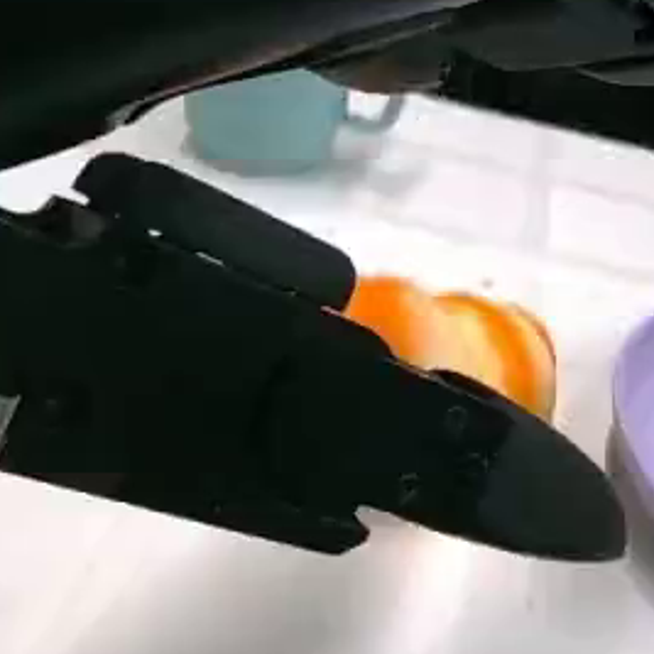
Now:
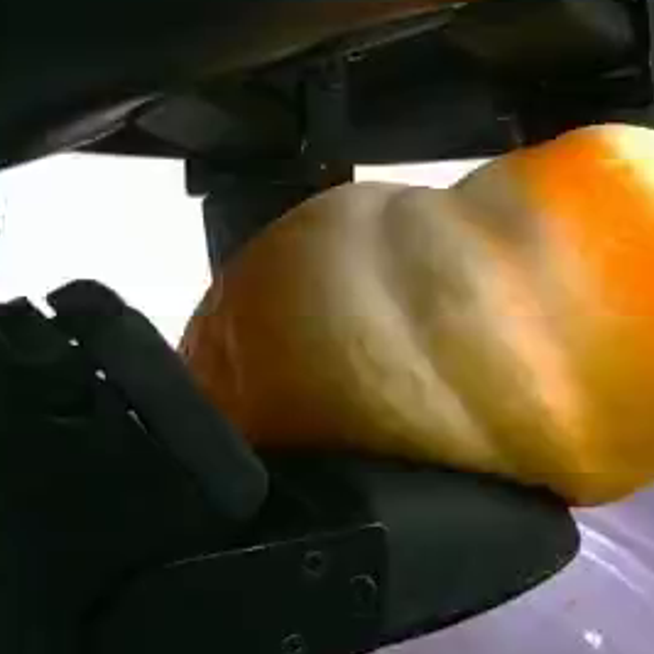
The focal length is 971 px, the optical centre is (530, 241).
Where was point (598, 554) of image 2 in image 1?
out of view
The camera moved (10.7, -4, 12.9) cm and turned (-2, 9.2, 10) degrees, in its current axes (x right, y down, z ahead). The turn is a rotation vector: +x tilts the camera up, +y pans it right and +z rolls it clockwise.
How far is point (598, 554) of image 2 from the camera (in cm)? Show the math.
Same point in image 1: out of view, so can't triangulate
Depth by eye ≈ 23.9 cm
